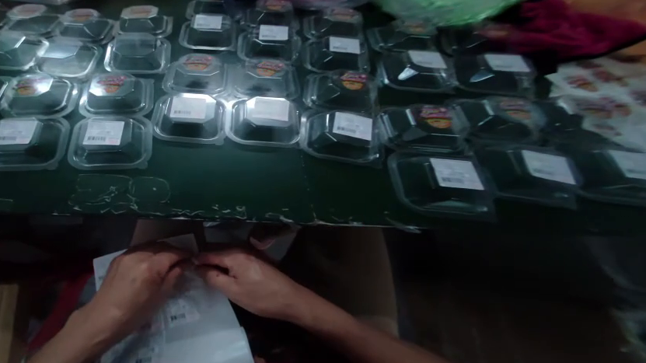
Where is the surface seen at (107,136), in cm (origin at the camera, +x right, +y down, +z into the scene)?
(-19.0, -5.5, 17.3)

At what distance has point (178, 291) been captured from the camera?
274 millimetres

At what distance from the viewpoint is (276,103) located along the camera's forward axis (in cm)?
27.2

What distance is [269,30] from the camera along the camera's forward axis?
0.319 metres

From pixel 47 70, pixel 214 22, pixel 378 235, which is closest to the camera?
pixel 47 70

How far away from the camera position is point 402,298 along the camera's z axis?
1.121 meters

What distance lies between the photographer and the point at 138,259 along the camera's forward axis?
0.656 feet

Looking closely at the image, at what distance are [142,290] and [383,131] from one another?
33.7cm

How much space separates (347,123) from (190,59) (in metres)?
0.204

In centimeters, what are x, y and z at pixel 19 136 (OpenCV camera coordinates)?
(-26.8, -5.3, 12.8)

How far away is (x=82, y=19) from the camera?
20.0cm

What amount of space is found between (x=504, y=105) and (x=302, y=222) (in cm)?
29.4

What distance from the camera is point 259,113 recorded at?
257 mm

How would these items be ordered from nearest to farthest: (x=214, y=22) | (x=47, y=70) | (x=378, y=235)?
(x=47, y=70) → (x=214, y=22) → (x=378, y=235)

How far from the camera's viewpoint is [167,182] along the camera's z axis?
210mm

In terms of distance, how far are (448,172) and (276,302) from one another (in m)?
0.227

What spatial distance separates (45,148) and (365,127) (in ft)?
1.125

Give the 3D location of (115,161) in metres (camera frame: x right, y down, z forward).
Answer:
(-0.194, -0.023, 0.190)

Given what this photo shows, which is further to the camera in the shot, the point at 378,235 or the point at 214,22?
the point at 378,235

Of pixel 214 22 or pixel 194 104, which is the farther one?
pixel 214 22

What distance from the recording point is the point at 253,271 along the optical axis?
10.01 inches

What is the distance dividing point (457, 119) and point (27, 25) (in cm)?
60.7

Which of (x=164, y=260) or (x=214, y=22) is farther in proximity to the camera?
(x=214, y=22)
